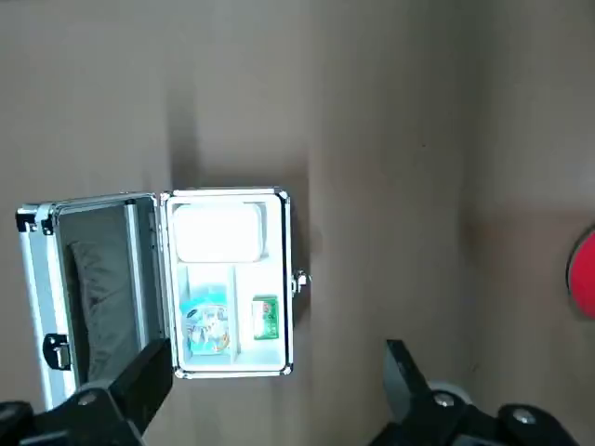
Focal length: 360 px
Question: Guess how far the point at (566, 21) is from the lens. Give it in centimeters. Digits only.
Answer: 54.4

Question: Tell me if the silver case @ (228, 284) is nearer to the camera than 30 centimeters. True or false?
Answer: False.

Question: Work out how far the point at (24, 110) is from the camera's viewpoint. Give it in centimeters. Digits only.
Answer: 53.6

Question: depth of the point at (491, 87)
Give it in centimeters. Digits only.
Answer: 55.5

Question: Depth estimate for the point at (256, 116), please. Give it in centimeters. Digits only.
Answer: 55.0

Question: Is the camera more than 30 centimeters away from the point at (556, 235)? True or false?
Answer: True.

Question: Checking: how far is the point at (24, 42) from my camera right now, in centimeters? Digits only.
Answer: 52.2

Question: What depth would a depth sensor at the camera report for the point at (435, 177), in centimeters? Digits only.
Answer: 57.4

